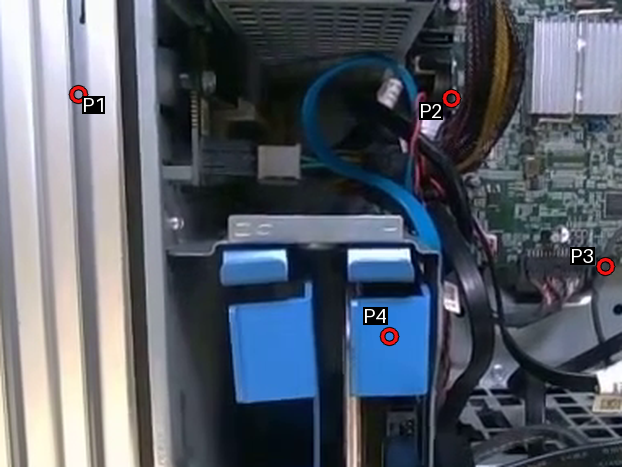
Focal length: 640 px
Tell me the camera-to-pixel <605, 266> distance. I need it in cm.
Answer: 29.4cm
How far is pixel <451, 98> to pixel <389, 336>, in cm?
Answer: 14.5cm
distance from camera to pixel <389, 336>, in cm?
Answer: 16.4cm
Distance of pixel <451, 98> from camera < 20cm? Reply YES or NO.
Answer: NO
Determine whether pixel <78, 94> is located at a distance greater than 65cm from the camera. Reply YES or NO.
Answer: NO
